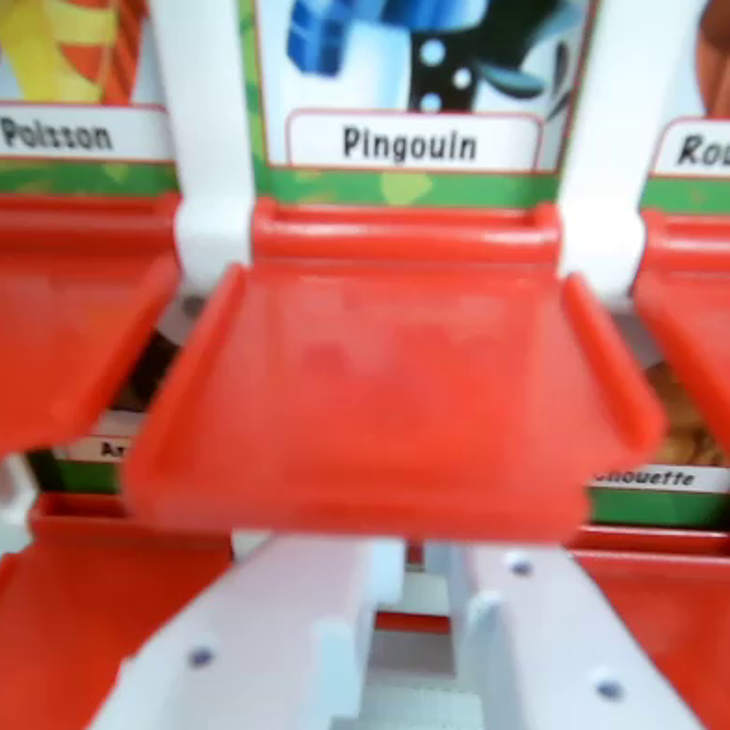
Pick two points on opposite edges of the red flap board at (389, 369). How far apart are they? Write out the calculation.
Physical span ≈ 2.9 cm
Edge pixels: (177, 363), (641, 378)
Span in the image = √((641 − 177)² + (378 − 363)²) = 464 px
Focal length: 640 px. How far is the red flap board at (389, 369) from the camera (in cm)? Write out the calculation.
Depth = focal length × physical span / span in the image = 640 × 2.9 / 464 = 4.0 cm
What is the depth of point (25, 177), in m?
0.061
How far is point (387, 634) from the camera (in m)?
0.097
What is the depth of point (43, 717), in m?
0.062
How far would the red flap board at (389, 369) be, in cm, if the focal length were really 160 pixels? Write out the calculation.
Depth = focal length × physical span / span in the image = 160 × 2.9 / 464 = 1.0 cm
